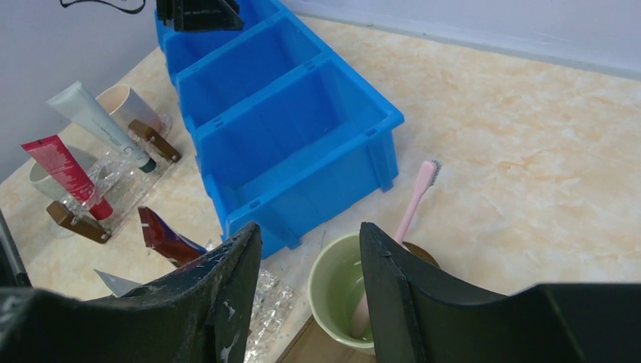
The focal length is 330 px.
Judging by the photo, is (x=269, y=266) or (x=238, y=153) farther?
(x=238, y=153)

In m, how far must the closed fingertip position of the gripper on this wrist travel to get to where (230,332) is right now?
0.064

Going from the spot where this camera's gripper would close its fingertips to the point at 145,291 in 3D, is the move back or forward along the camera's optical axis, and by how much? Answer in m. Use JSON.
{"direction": "back", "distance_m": 0.076}

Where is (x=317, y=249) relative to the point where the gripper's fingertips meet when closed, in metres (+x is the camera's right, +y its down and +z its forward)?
(0.001, 0.059, 0.251)

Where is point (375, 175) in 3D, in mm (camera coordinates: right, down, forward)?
(65, -9, 392)

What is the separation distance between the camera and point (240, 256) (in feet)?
0.348

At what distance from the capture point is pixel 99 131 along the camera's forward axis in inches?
18.72

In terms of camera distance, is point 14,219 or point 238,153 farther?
point 14,219

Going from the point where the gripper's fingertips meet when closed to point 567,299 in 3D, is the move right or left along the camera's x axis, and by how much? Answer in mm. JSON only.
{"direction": "right", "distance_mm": 30}

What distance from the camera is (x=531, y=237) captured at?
0.332 m

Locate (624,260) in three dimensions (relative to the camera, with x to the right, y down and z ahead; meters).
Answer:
(0.281, 0.071, 0.298)

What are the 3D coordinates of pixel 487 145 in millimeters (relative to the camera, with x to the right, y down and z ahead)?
(208, -47, 404)

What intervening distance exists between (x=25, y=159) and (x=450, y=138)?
3.126 feet

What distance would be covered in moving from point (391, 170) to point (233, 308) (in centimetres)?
32.6

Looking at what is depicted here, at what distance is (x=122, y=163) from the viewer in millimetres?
507

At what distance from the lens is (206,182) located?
1.434ft

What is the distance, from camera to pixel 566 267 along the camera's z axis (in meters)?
0.309

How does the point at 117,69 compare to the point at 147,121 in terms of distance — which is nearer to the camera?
the point at 147,121

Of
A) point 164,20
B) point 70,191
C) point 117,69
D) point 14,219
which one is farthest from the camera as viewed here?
point 117,69

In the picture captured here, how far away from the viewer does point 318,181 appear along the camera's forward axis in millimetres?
347

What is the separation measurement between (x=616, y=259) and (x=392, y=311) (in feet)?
1.097

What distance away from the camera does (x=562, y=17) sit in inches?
16.50

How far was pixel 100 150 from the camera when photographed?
0.674 metres

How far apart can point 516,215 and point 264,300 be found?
295mm

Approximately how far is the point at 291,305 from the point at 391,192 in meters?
0.180

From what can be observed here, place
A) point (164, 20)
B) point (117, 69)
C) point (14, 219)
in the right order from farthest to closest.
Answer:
point (117, 69)
point (14, 219)
point (164, 20)

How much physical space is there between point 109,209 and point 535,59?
692 mm
